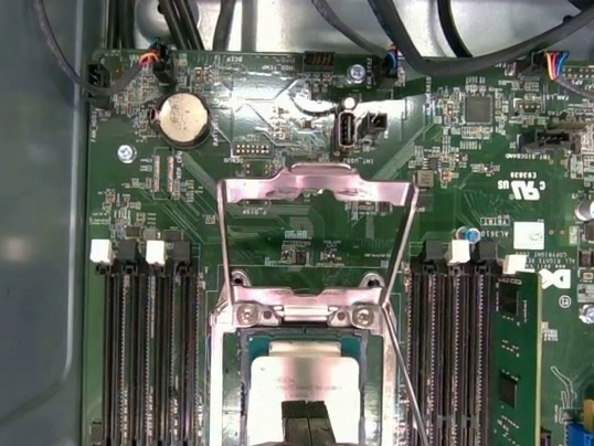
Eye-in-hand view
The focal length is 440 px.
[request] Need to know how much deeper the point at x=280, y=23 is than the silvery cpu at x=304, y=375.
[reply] 2.9 cm
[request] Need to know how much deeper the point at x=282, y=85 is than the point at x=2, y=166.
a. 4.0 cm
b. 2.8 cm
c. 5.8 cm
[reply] c. 5.8 cm
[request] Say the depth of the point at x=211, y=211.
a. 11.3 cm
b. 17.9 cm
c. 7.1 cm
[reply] b. 17.9 cm
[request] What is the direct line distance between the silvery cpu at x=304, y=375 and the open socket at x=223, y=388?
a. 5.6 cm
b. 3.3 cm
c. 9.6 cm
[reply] b. 3.3 cm
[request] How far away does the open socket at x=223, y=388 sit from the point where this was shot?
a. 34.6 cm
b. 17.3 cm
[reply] b. 17.3 cm
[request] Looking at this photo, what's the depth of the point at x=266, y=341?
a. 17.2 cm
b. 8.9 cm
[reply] a. 17.2 cm
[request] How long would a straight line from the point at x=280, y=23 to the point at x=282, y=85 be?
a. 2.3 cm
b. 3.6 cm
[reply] b. 3.6 cm
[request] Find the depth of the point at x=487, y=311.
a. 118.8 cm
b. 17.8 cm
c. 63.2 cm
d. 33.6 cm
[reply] b. 17.8 cm
